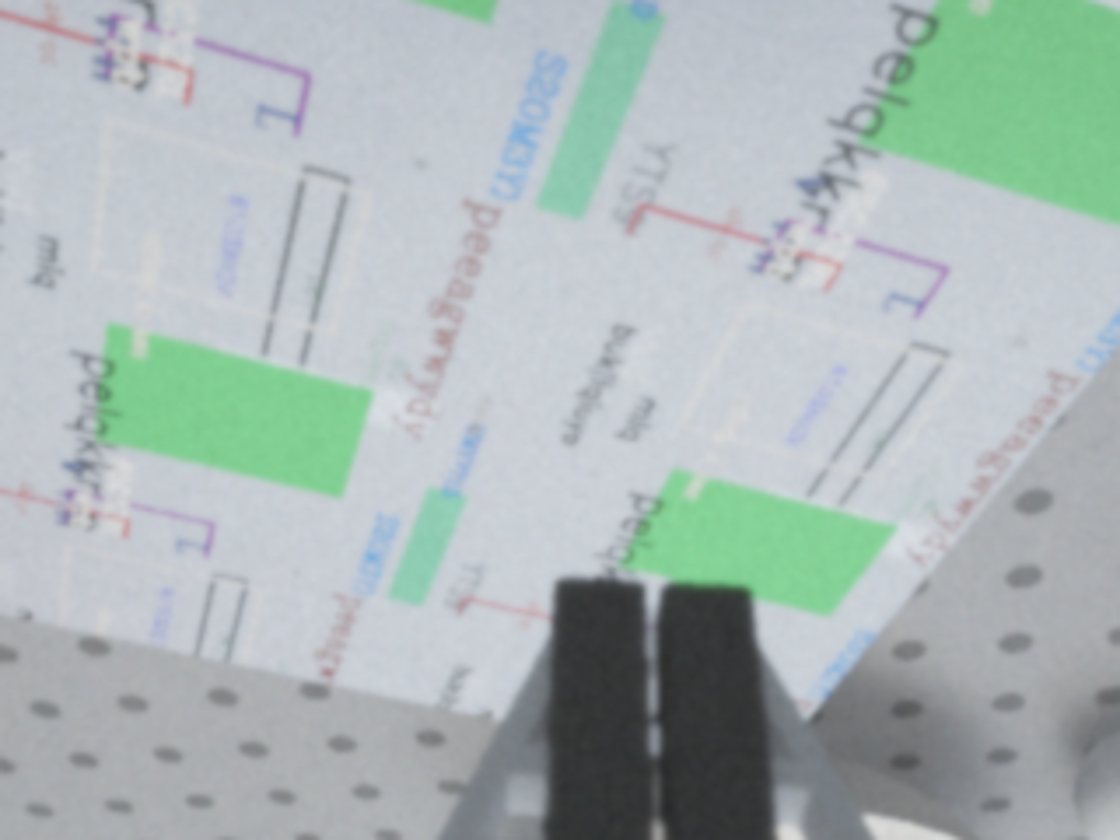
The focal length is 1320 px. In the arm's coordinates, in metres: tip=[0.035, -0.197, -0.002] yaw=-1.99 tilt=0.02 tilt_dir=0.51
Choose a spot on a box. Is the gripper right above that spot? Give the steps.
Box: pixel (572, 113)
Going straight down, the gripper lands at: (642, 194)
Gap right in the picture ≈ -0.008 m
Gap up in the picture ≈ 0.010 m
Picture right, in the arm's axes = (cos(yaw), sin(yaw)) = (cos(-1.99), sin(-1.99)) = (-0.407, -0.913)
Picture up, in the arm's axes = (-sin(yaw), cos(yaw)) = (0.913, -0.407)
Move = gap right * picture right + gap up * picture up = -0.008 * (-0.407, -0.913) + 0.010 * (0.913, -0.407) = (0.012, 0.003) m
New position = tip + move = (0.035, -0.197) + (0.012, 0.003) = (0.047, -0.194) m
Distance to move = sqrt(0.012^2 + 0.003^2) = 0.012 m
Lined up (within 0.02 m)? 0.012 < 0.02, so yes
